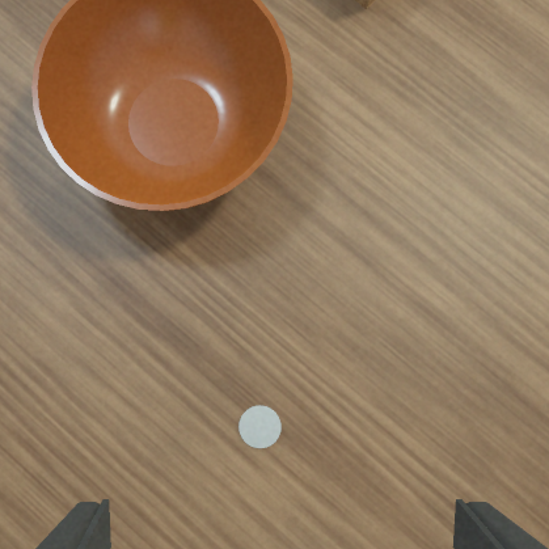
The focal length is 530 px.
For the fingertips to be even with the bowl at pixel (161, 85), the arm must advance 8.4 inches.
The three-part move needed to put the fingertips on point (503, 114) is 5.7 inches to the right, 5.5 inches up and 8.2 inches forward.
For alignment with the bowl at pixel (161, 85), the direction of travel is left.
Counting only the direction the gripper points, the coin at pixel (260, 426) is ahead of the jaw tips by 6.5 inches.
